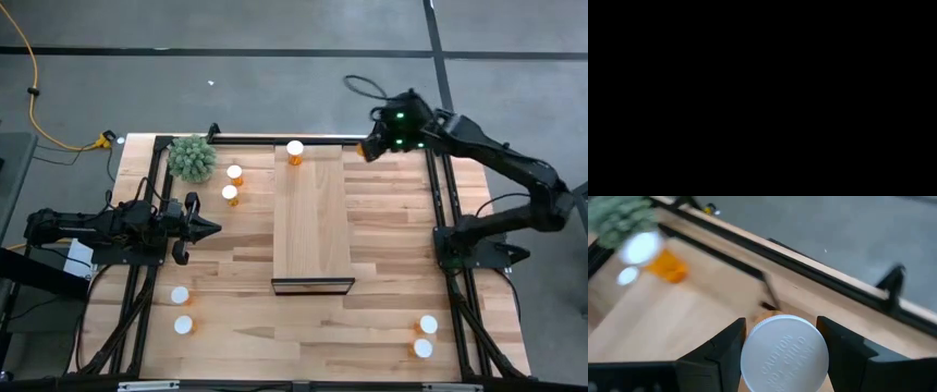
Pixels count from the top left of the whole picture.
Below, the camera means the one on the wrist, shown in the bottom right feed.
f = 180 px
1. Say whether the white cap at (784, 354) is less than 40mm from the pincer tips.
yes
